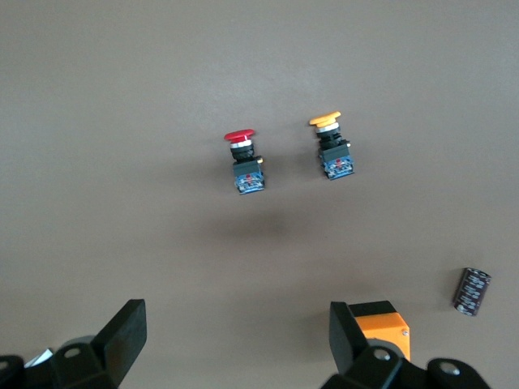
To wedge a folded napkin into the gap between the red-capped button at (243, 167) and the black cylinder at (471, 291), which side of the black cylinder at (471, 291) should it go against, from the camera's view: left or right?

Left

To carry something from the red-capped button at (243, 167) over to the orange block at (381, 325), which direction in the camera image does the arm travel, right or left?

Right

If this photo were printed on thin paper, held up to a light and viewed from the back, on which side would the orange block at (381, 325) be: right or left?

Left

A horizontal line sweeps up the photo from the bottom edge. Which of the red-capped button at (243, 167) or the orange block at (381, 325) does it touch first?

The orange block

